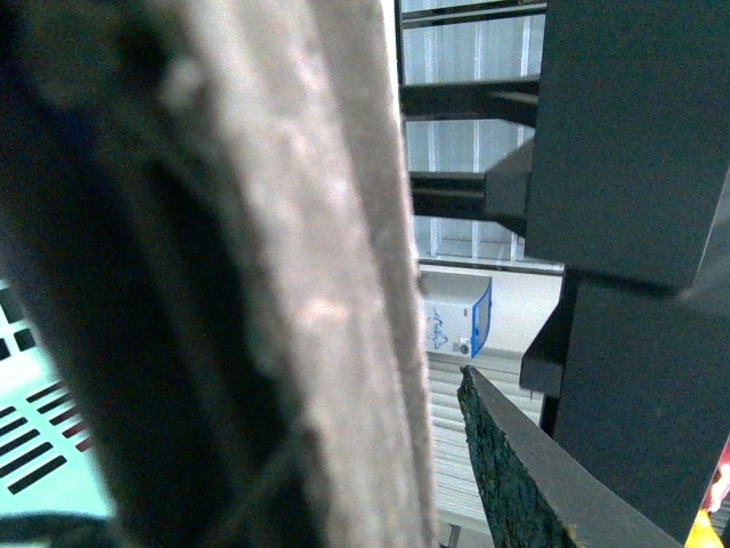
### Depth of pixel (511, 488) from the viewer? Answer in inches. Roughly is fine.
It's roughly 3 inches from the lens.

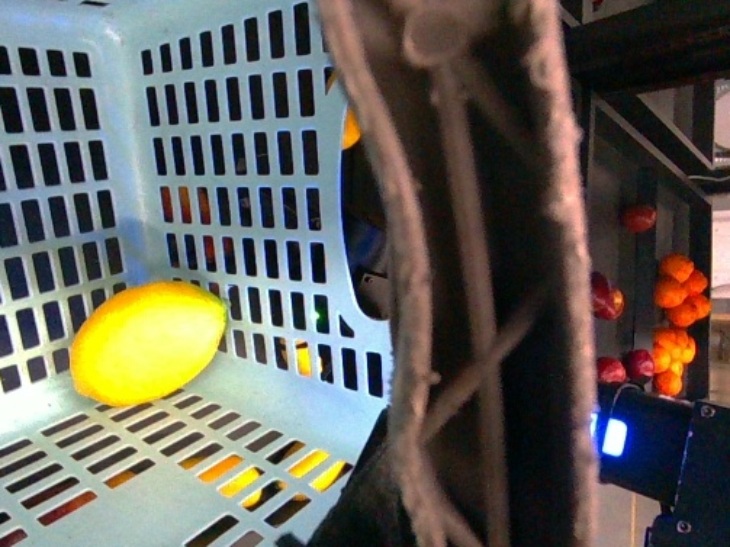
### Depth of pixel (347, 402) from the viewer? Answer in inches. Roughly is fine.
It's roughly 12 inches from the lens.

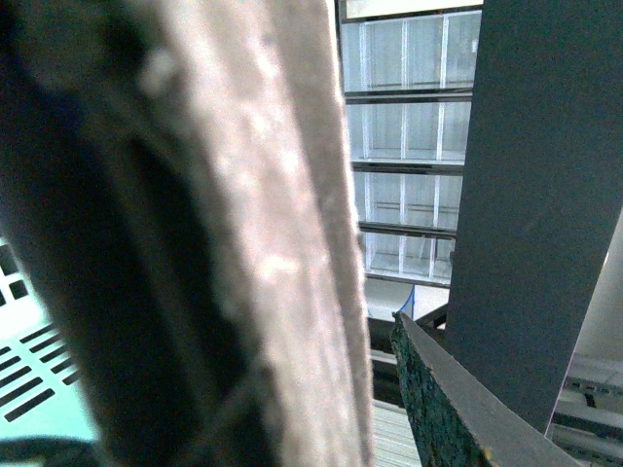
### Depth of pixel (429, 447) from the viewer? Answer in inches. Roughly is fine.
It's roughly 3 inches from the lens.

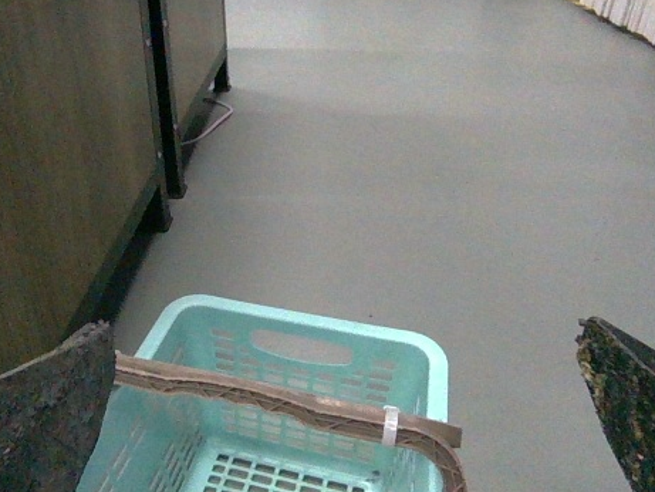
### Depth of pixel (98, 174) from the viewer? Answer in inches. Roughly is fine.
It's roughly 27 inches from the lens.

